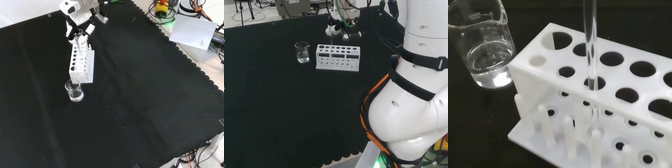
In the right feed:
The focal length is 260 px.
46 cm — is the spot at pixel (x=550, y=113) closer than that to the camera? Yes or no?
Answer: yes
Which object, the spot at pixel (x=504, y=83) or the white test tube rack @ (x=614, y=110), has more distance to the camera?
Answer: spot at pixel (x=504, y=83)
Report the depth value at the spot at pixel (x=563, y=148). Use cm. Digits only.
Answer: 26.8
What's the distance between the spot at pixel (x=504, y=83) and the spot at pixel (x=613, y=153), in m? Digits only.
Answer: 0.166
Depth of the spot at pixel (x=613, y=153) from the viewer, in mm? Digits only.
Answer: 258
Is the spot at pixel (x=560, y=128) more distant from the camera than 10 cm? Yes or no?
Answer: yes
